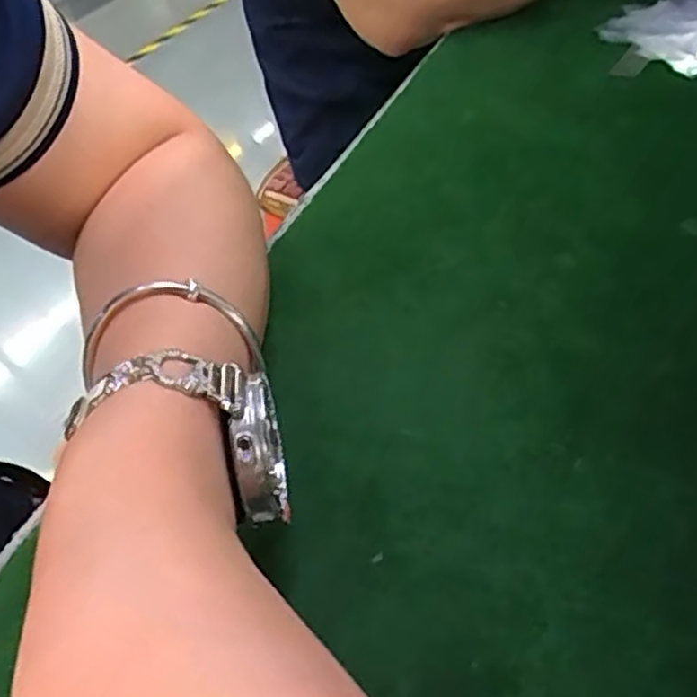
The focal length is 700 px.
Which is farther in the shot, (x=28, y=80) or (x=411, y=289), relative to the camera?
(x=411, y=289)

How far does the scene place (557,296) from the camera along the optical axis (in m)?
0.307

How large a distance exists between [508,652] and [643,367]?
129 millimetres

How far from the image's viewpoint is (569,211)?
14.09 inches

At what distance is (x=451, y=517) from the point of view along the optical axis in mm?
233

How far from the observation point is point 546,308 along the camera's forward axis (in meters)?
0.303

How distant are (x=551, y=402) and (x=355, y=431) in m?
0.077

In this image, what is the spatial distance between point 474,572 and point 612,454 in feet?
0.222

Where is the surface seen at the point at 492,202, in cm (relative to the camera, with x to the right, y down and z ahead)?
(7.7, -7.8, 37.1)

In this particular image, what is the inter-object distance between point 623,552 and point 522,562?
32mm

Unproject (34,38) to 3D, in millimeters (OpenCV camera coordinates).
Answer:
(-108, -107, 251)

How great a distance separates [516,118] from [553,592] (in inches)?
12.48

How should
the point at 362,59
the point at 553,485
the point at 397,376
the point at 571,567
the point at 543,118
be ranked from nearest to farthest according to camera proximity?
the point at 571,567, the point at 553,485, the point at 397,376, the point at 543,118, the point at 362,59

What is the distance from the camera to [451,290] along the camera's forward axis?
320 millimetres

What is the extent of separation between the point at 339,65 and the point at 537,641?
64.8cm

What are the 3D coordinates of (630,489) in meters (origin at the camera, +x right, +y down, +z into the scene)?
(0.096, 0.048, 0.231)

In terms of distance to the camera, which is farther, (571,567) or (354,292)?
(354,292)

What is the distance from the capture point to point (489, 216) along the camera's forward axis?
36.4 cm

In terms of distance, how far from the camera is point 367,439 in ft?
0.859

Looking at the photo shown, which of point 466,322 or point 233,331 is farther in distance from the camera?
point 466,322

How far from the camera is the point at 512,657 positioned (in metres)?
0.197

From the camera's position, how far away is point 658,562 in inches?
8.33

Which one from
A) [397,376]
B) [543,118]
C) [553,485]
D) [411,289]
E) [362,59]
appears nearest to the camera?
[553,485]
